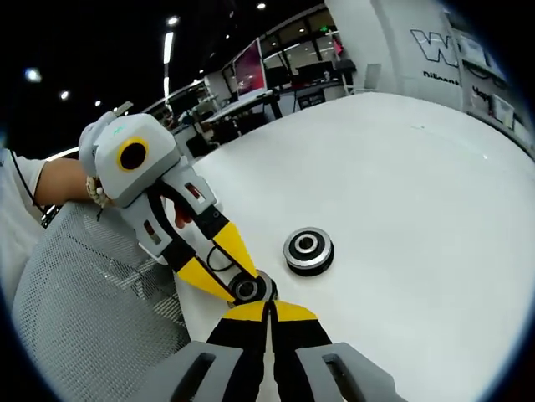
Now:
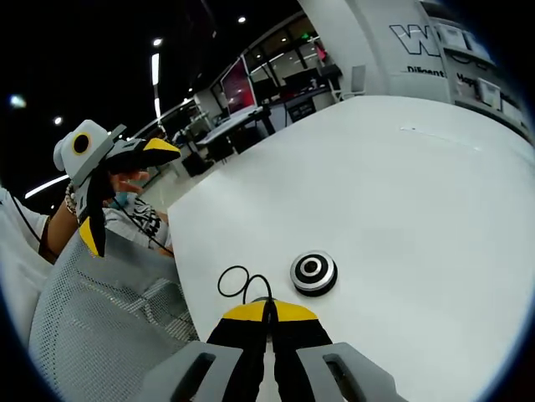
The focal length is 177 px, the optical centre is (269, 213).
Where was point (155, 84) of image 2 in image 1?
[166, 62]
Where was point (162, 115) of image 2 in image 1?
[170, 94]
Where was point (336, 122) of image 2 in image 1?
[345, 113]
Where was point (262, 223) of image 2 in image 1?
[260, 199]
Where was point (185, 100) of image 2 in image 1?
[195, 81]
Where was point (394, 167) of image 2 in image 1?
[400, 159]
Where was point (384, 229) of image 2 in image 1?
[386, 216]
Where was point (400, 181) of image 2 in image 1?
[405, 173]
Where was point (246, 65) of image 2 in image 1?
[260, 49]
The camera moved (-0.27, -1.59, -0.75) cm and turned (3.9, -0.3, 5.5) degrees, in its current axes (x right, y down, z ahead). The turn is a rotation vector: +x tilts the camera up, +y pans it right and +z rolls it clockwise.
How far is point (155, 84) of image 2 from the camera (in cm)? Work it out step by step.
Match in image 1: (166, 62)
Lens distortion: too large to triangulate
Estimated depth ~ 232.6 cm
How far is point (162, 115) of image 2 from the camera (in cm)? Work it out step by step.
Match in image 1: (170, 94)
Lens distortion: too large to triangulate
Estimated depth ~ 395.5 cm
